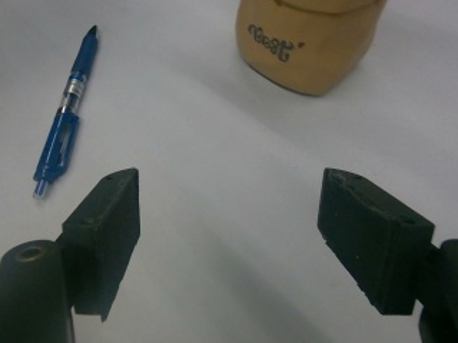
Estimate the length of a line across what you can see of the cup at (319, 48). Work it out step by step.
Real size ≈ 7.6 cm
Edge pixels: (238, 48), (367, 48)
Apparent size = 367 − 238 = 129 px
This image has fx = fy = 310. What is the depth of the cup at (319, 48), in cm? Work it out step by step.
Distance = focal length × real size / apparent size = 310 × 7.6 / 129 = 18.3 cm
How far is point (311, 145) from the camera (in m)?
0.179
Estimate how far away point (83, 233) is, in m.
0.067
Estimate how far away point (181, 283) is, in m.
0.151
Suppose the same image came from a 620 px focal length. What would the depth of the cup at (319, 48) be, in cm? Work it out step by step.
Distance = focal length × real size / apparent size = 620 × 7.6 / 129 = 36.5 cm
